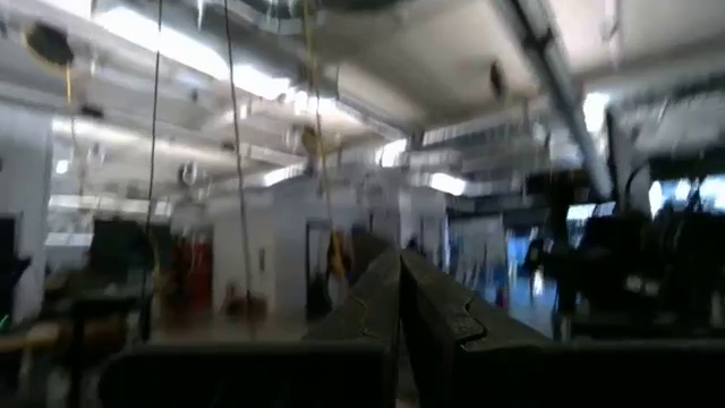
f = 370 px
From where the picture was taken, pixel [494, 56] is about 3118 mm away.
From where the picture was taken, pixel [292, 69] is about 3010 mm away.
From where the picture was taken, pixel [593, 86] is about 3281 mm away.
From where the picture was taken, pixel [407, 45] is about 2949 mm away.
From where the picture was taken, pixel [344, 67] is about 3205 mm away.
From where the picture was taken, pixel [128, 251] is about 2339 mm away.
